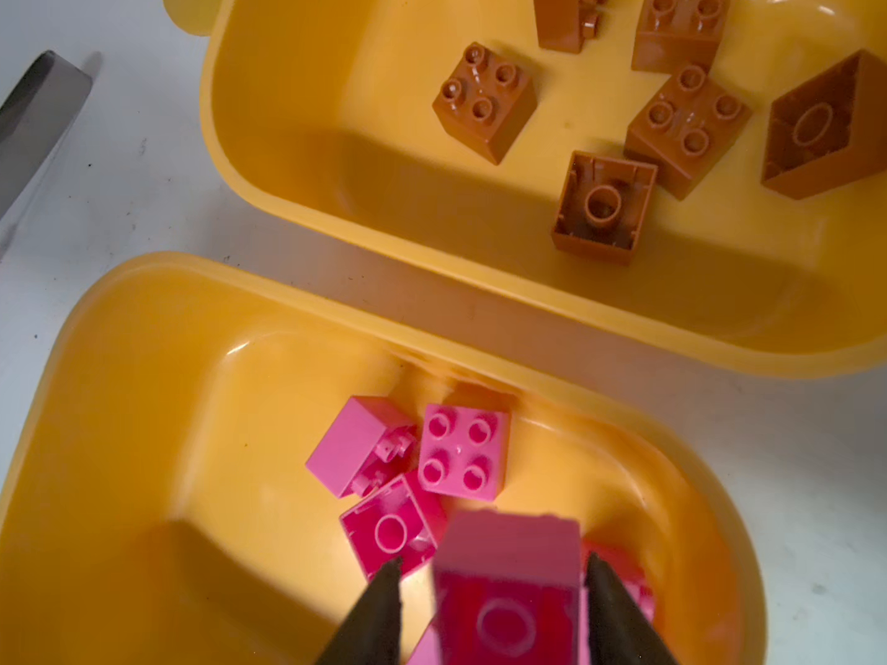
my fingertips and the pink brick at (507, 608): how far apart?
0.4 inches

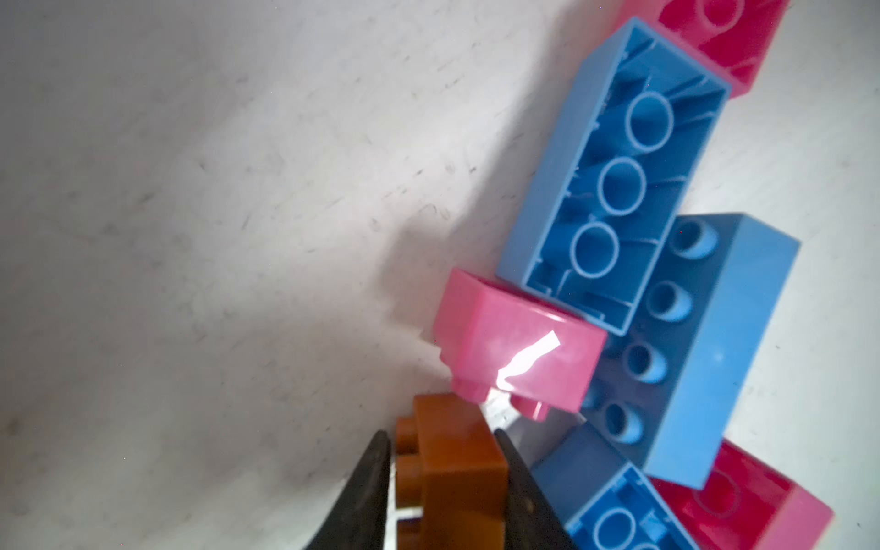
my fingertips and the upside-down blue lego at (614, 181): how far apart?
3.4 inches

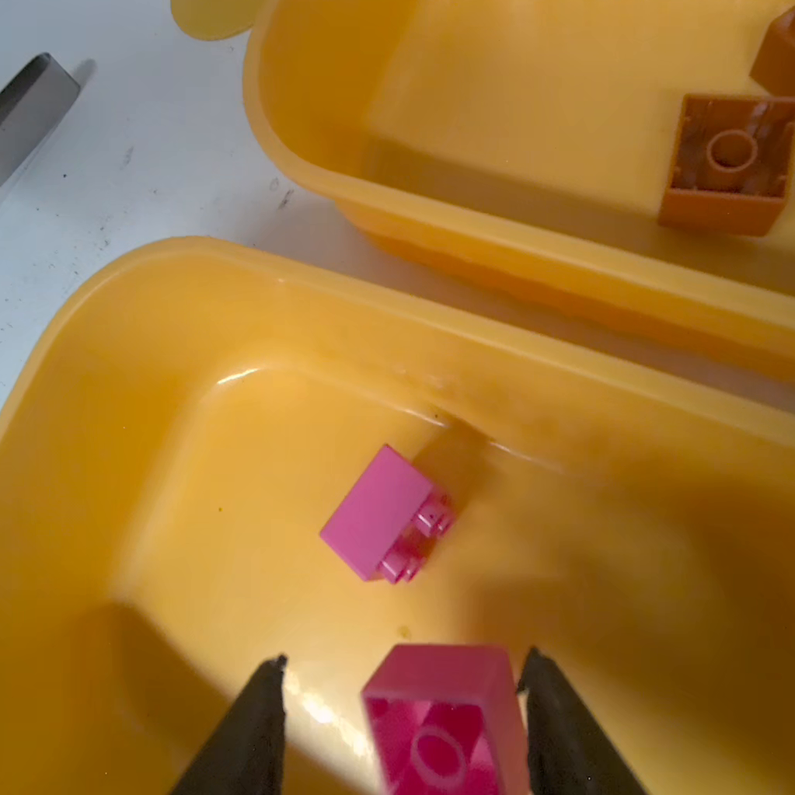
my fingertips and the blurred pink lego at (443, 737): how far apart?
1.2 inches

